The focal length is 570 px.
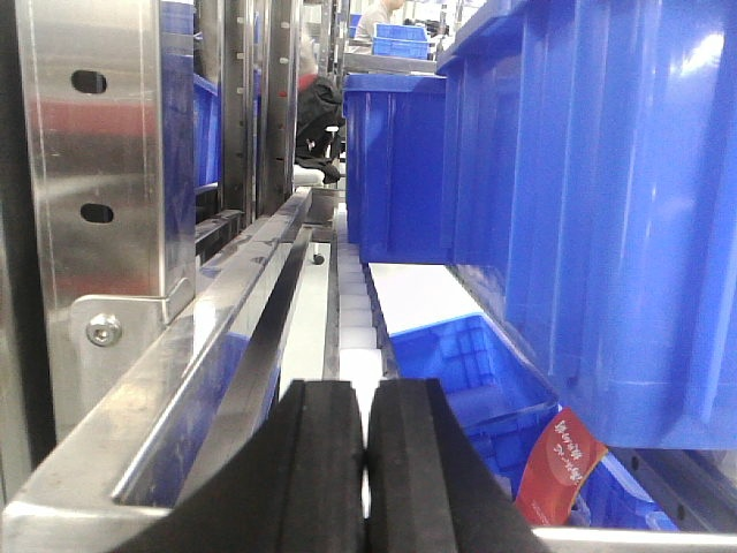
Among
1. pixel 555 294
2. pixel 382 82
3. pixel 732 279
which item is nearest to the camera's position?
pixel 732 279

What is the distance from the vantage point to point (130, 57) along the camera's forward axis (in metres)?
0.215

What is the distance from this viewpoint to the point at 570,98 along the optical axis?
0.747 feet

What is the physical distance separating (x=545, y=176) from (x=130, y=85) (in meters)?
0.178

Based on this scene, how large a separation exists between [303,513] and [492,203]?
37.3 centimetres

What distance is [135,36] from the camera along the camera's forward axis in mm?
213

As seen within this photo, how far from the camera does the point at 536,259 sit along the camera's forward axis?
0.264 metres

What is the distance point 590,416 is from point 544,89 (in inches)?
5.60

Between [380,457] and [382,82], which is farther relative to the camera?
[382,82]

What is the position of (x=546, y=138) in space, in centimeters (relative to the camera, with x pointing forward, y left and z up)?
(25.6, -8.6, 5.0)

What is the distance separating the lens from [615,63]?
0.656ft

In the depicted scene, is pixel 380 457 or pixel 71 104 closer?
pixel 380 457

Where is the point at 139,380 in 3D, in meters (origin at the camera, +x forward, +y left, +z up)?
(0.226, 0.085, -0.051)

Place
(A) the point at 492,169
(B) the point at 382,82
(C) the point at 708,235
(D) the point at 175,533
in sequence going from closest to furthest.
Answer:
(D) the point at 175,533, (C) the point at 708,235, (A) the point at 492,169, (B) the point at 382,82

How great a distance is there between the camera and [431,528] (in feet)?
0.232

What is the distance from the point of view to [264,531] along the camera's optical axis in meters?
0.067

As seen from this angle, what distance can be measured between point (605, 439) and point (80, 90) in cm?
23.7

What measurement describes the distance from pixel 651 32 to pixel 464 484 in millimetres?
168

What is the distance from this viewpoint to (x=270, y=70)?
0.871 meters

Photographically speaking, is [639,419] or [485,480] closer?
[485,480]

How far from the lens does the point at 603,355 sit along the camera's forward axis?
213mm

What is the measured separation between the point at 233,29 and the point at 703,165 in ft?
2.508

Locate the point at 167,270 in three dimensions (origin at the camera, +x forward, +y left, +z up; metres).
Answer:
(0.251, 0.082, -0.008)
